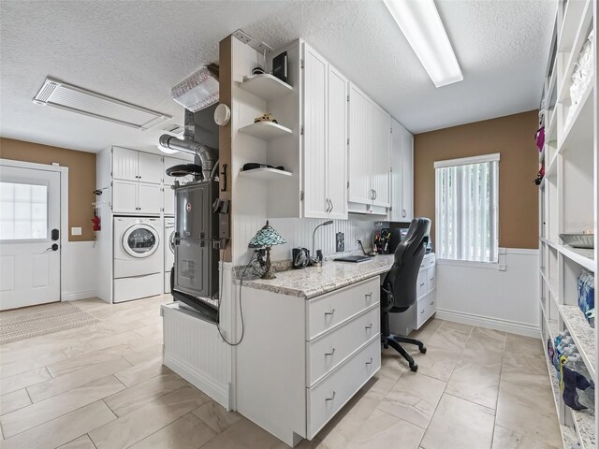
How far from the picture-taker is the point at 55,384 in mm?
2156

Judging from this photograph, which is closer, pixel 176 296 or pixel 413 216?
pixel 176 296

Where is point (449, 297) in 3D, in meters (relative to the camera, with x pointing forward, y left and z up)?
(3.60, -1.94, -0.95)

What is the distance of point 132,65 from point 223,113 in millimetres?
1063

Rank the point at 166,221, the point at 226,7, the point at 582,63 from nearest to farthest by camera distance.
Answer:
the point at 582,63, the point at 226,7, the point at 166,221

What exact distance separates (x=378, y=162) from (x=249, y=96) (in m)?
1.64

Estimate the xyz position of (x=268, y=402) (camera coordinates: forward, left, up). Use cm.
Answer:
(166, 19, -106)

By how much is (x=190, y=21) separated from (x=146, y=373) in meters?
2.64

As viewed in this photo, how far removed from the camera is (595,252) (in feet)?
2.60

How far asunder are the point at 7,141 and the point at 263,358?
4.97m

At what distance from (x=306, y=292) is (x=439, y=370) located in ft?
5.44

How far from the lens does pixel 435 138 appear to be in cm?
384

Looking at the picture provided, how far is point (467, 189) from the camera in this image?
3.57m

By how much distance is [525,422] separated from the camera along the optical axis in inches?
67.7

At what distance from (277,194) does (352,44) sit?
3.98 feet

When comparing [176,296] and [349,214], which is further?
[349,214]

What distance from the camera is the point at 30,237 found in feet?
13.7

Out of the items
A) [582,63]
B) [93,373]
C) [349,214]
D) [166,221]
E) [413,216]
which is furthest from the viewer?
[166,221]

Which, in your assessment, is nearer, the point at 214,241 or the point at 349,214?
the point at 214,241

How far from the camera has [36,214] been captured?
4.24 metres

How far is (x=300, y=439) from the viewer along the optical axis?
1589 millimetres

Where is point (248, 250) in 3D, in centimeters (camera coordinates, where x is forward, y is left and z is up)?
(198, 36, -18)

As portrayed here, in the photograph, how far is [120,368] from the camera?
2.41m
